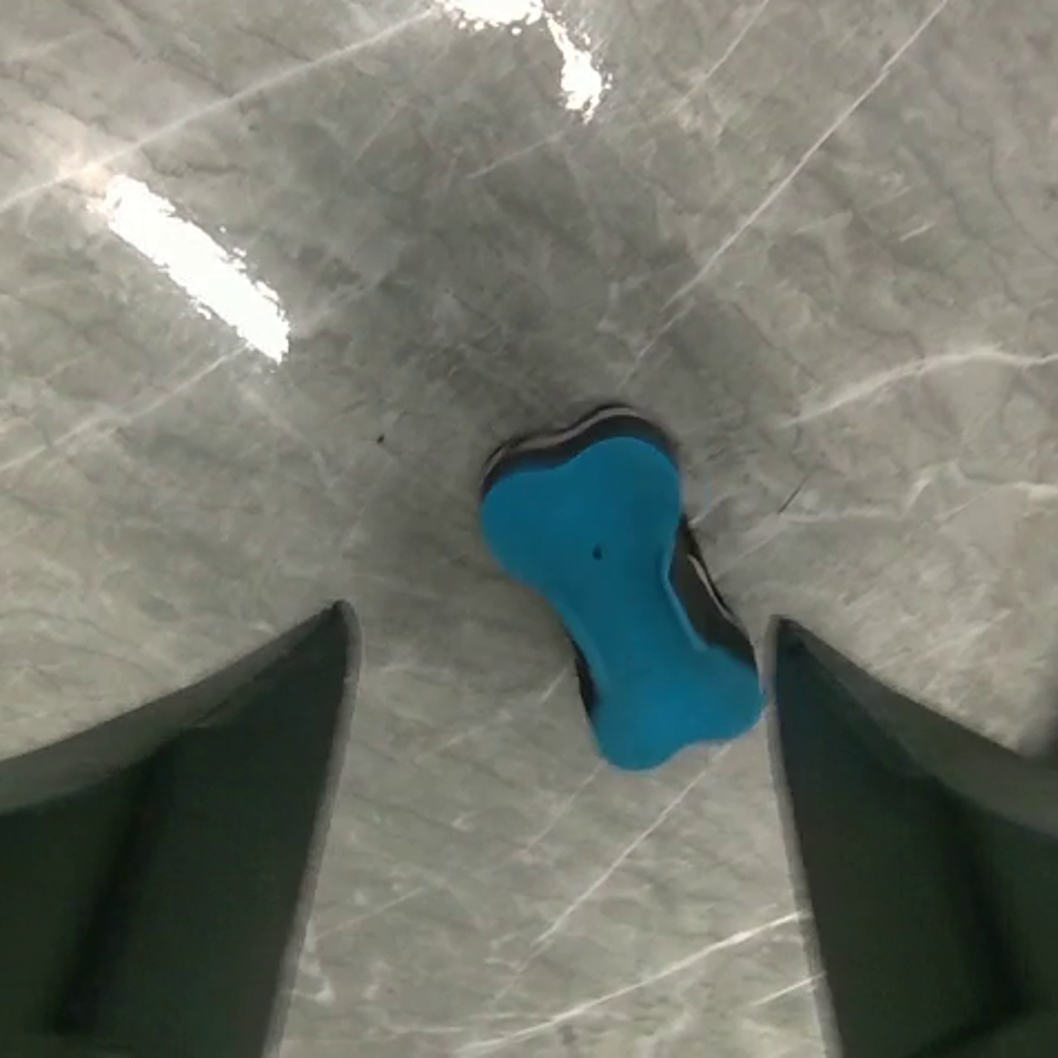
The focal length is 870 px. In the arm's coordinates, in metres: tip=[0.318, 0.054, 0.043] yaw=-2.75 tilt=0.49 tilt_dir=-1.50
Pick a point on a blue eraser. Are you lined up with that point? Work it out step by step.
Blue eraser: pixel (622, 593)
Spot straight below the gripper: (553, 601)
Offset right in the image ≈ 0.012 m
Offset up in the image ≈ 0.001 m
Image right, in the arm's axes = (cos(yaw), sin(yaw)) = (cos(-2.75), sin(-2.75)) = (-0.924, -0.382)
Image up, in the arm's axes = (-sin(yaw), cos(yaw)) = (0.382, -0.924)
Move = offset right × image right + offset up × image up = 0.012 × (-0.924, -0.382) + 0.001 × (0.382, -0.924) = (-0.011, -0.006) m
New position = tip + move = (0.318, 0.054) + (-0.011, -0.006) = (0.307, 0.048) m
Length of the move = √((-0.011)² + (-0.006)²) = 0.013 m
Lined up (within 0.02 m)? 0.013 < 0.02, so yes
